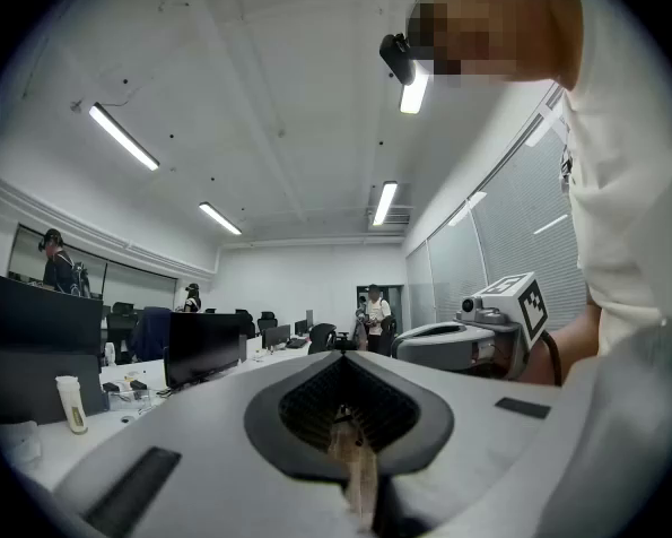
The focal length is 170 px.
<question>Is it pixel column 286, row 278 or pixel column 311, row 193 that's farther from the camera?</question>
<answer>pixel column 286, row 278</answer>
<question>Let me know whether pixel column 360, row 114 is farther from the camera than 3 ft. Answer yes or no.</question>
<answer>yes</answer>
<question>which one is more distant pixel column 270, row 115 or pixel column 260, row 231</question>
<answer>pixel column 260, row 231</answer>
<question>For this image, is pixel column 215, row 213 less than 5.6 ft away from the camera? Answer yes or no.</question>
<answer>no</answer>
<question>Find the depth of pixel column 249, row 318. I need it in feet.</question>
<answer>roughly 9.5 ft</answer>
